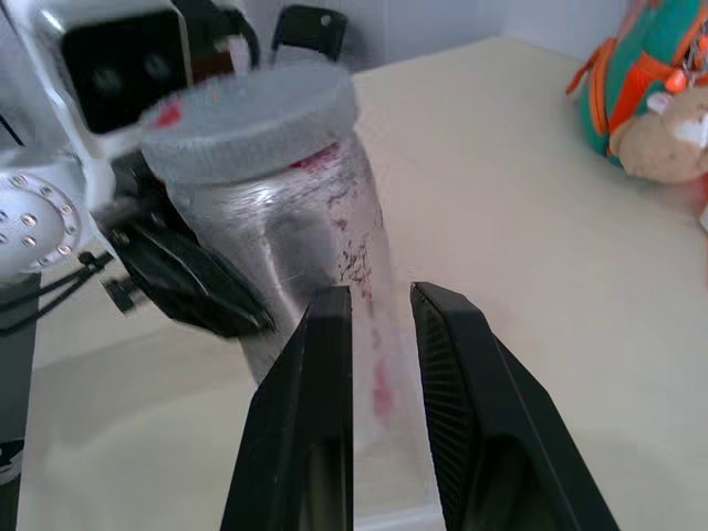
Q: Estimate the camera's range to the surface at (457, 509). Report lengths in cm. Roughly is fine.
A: 7 cm
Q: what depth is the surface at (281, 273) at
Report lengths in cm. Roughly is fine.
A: 11 cm
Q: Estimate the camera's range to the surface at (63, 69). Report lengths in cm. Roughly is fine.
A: 13 cm
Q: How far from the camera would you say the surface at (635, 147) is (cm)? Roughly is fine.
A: 37 cm
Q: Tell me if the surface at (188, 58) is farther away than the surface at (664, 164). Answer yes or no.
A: No
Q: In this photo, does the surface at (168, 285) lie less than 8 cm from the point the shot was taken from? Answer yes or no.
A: No
